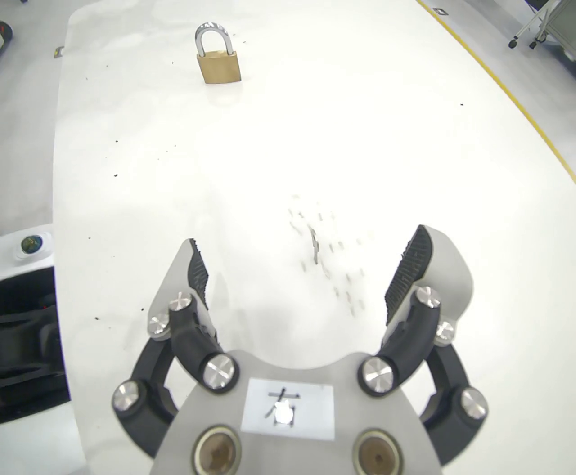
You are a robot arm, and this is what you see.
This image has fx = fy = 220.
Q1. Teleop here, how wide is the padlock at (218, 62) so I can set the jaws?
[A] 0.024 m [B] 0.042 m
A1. [B] 0.042 m

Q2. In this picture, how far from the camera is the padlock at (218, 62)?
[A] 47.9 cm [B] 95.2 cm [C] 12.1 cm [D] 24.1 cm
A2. [D] 24.1 cm

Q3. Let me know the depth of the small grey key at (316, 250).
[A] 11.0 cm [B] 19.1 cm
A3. [B] 19.1 cm

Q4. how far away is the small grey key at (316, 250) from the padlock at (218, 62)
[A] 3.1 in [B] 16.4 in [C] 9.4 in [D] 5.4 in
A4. [C] 9.4 in

